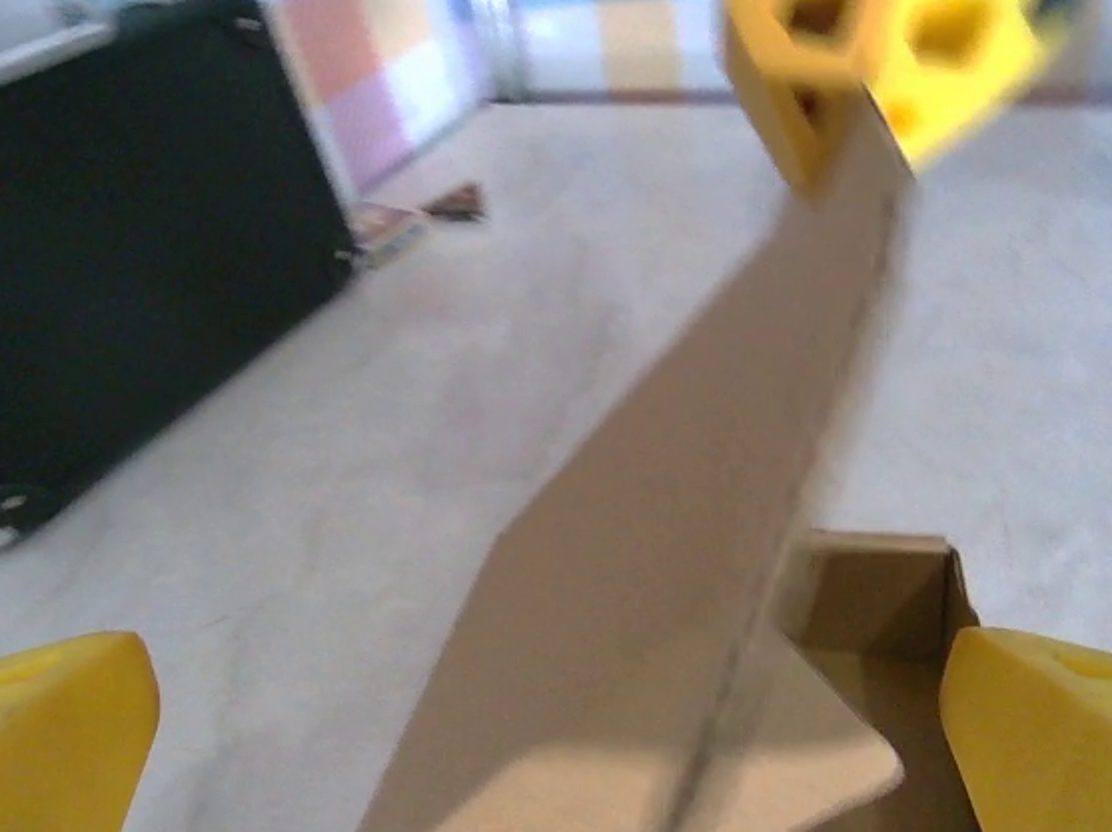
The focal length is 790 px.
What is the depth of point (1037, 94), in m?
0.639
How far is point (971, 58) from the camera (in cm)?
11.9
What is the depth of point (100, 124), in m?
0.404
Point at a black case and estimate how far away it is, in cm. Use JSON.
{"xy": [126, 216], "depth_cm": 42.5}
